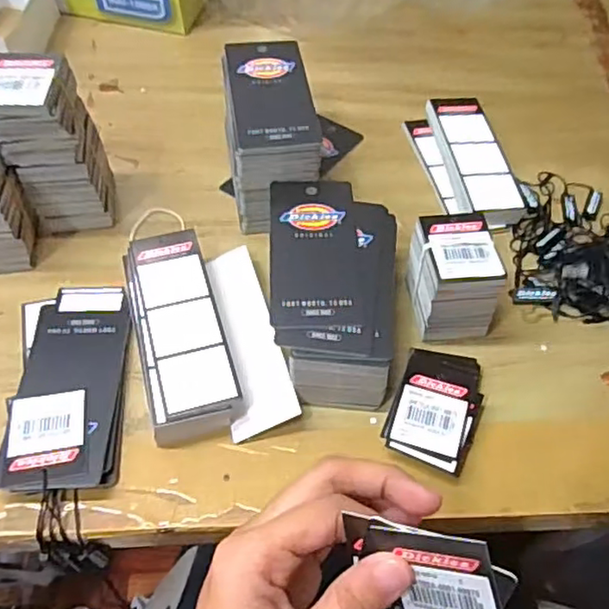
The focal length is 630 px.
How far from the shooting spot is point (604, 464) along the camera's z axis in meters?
0.316

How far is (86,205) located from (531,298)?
0.277 m

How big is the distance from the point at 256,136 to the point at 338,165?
3.85 inches

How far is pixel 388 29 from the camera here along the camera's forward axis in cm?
55.5

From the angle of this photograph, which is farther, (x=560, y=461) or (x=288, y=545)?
(x=560, y=461)

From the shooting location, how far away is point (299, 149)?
0.377 m

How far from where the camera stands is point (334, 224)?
0.365m

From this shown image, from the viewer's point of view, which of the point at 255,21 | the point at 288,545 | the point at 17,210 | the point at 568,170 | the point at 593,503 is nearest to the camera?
the point at 288,545

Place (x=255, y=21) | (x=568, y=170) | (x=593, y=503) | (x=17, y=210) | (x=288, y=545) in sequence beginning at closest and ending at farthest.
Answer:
(x=288, y=545) < (x=593, y=503) < (x=17, y=210) < (x=568, y=170) < (x=255, y=21)

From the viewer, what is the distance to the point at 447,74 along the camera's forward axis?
520 millimetres

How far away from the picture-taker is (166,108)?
490 mm

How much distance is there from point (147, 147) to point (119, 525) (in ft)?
0.904

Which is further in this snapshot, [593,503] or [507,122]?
[507,122]

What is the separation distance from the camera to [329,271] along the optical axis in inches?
13.52

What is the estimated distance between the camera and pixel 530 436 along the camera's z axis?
12.80 inches

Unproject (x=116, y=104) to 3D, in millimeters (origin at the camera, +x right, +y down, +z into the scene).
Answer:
(-141, -150, 494)

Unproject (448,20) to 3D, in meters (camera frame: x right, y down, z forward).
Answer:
(0.132, -0.254, 0.570)

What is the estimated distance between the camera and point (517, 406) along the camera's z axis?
335 mm

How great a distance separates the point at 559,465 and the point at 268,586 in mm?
185

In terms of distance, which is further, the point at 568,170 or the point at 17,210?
the point at 568,170

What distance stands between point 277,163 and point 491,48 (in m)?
0.283

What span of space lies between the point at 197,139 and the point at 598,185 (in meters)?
0.290

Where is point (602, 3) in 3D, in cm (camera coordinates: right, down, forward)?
(28.7, -28.7, 59.8)
